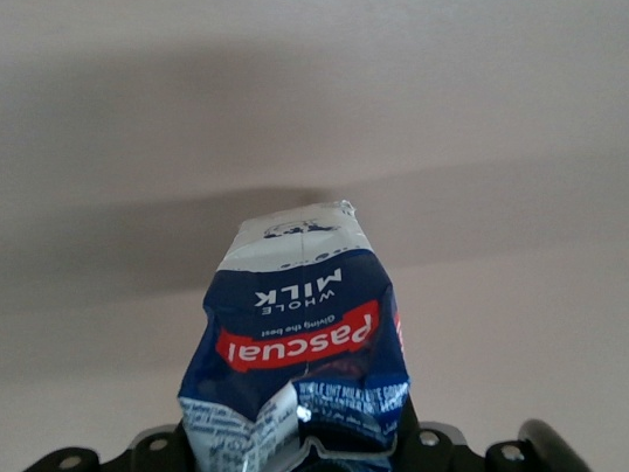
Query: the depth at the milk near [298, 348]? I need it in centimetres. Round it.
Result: 13 cm.
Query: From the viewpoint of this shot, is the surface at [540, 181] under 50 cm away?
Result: Yep.
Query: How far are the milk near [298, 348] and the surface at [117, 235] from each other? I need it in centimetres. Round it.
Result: 27 cm.
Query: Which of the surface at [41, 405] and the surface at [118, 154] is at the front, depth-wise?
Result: The surface at [118, 154].
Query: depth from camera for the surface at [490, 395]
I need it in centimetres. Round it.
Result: 45 cm.
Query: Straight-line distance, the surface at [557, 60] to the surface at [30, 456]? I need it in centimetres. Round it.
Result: 58 cm.
